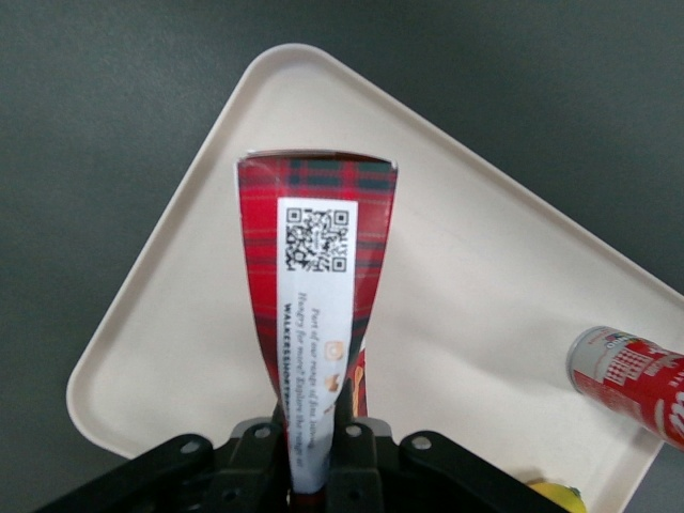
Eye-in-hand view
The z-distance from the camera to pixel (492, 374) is 28.7 centimeters.
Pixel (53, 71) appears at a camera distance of 22.9 centimeters.
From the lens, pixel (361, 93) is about 25.4 centimeters away.
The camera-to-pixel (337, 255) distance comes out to 9.6 centimeters.
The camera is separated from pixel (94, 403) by 24.7 centimeters.
